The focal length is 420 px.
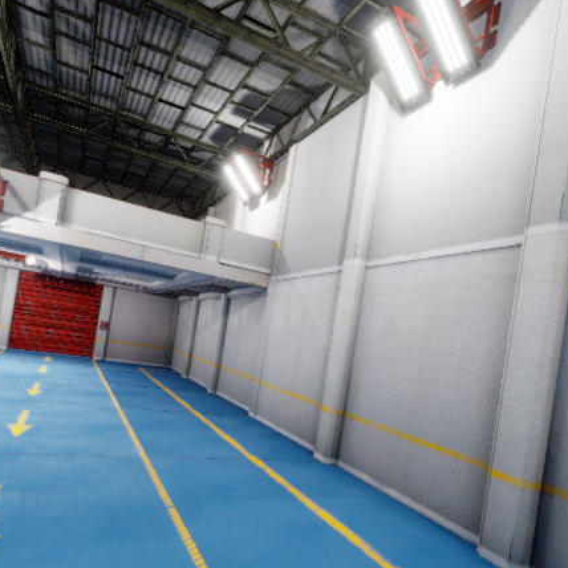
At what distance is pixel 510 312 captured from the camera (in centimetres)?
580

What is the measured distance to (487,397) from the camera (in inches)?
226

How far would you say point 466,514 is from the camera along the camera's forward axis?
557 centimetres

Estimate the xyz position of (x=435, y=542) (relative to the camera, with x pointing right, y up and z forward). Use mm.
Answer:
(1955, -3338, 5222)

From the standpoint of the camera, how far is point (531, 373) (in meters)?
5.10

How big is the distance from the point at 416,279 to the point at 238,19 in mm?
7062

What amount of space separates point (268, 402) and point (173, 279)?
19.1ft

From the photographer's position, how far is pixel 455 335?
21.2 ft

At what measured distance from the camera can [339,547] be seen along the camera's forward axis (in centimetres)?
460

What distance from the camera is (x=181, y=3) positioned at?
27.4ft

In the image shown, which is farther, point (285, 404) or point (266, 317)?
point (266, 317)

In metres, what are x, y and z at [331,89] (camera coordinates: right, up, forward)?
(1.17, 4.93, 11.81)

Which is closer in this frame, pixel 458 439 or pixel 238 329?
pixel 458 439

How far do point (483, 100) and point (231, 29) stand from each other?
15.9 feet

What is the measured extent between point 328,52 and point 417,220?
547cm

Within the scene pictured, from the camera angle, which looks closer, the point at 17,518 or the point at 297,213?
the point at 17,518

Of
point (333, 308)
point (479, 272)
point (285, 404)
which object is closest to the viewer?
point (479, 272)

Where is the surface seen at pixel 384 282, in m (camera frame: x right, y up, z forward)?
(1.86, -0.01, 8.16)

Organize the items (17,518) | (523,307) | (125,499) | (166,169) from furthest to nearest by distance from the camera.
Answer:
(166,169) > (523,307) > (125,499) > (17,518)

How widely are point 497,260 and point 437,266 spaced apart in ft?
3.46

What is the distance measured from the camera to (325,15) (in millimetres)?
9770

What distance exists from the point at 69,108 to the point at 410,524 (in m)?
16.3

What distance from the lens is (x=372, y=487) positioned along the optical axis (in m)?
7.07
